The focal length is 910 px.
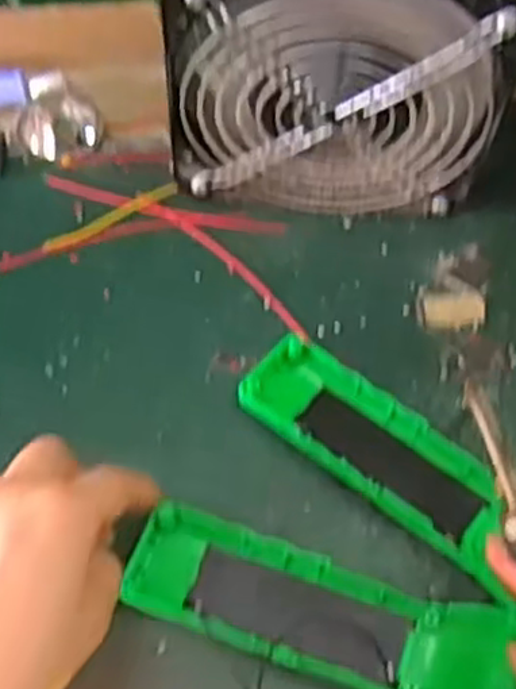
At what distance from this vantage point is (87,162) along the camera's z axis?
482mm

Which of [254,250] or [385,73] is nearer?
[385,73]

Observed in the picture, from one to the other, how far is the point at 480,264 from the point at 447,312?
0.03 meters

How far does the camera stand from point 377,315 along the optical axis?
446 mm

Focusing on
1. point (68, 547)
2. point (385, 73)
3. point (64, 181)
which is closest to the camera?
point (68, 547)

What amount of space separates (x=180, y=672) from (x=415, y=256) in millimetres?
230

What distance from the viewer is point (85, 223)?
0.47 m

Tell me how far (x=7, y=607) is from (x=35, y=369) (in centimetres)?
15.4

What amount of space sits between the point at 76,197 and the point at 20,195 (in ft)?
0.09

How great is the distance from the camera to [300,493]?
15.93 inches

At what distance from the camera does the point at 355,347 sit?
43.8 cm

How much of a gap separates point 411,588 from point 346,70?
225 mm

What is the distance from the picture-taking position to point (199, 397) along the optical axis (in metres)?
0.43

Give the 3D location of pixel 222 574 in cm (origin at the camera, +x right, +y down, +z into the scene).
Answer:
(-1.5, 9.9, 39.1)

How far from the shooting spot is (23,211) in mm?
467

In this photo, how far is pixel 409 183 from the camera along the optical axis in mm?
438

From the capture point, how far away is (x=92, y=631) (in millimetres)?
316

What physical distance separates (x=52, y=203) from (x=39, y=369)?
0.09 m

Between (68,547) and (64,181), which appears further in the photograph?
(64,181)

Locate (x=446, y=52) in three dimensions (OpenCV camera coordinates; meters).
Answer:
(0.076, -0.118, 0.363)

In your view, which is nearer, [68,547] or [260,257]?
[68,547]

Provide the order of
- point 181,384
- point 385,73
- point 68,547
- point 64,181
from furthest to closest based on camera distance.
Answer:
point 64,181 > point 181,384 > point 385,73 > point 68,547

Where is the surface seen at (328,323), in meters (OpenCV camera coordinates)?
(0.035, -0.010, 0.443)
